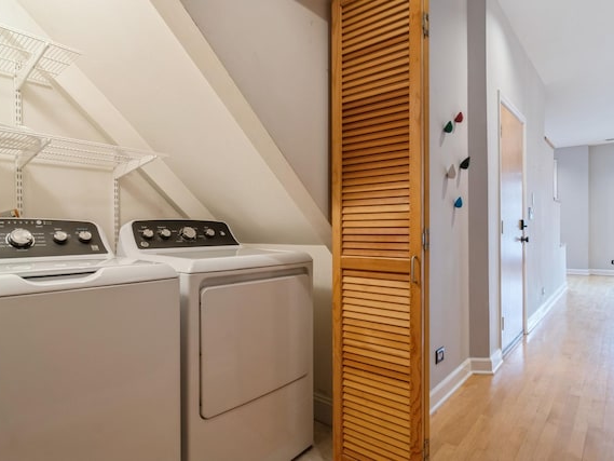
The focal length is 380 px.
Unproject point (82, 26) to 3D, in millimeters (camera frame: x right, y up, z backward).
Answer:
(-910, 826, -1508)

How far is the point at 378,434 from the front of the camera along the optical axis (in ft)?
5.11

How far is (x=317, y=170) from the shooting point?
170cm

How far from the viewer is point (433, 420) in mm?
2140

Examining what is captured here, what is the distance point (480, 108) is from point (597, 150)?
6944mm

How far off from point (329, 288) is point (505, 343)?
1942 mm

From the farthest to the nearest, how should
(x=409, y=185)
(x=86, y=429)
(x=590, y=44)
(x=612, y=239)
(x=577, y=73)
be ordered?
(x=612, y=239), (x=577, y=73), (x=590, y=44), (x=409, y=185), (x=86, y=429)

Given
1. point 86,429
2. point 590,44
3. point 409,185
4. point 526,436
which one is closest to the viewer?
point 86,429

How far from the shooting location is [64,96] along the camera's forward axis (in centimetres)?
174

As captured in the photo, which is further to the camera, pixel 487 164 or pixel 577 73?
pixel 577 73

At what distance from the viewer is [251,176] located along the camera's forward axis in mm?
1756

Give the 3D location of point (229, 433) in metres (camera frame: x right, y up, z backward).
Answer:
(-0.29, -0.76, -1.41)

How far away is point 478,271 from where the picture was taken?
2769 mm

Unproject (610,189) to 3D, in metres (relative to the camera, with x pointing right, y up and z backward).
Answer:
(5.96, 0.81, -7.68)

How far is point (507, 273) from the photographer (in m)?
3.17

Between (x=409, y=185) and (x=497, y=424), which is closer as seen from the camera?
(x=409, y=185)

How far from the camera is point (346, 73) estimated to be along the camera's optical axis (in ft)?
5.40

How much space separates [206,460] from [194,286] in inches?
24.6

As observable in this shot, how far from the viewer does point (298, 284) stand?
171 cm

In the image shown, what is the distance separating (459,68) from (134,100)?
214 centimetres

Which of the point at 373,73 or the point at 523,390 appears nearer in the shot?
the point at 373,73

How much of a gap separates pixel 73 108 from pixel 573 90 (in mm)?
5693

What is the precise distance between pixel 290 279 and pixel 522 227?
2848 millimetres
